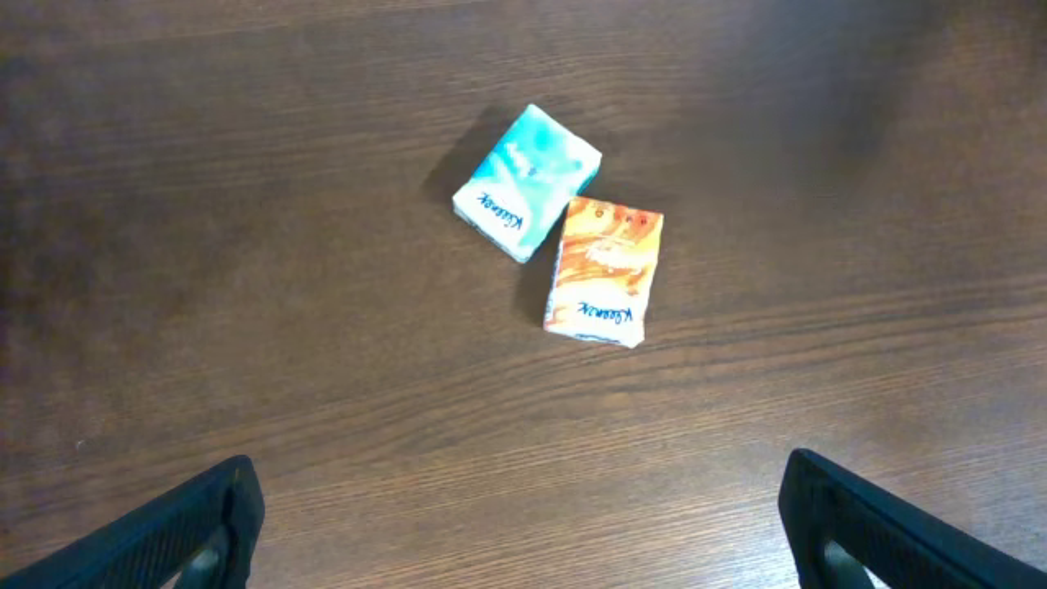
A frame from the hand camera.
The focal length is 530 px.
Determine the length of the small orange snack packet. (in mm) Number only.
76
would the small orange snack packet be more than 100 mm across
No.
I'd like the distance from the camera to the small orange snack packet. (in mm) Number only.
291
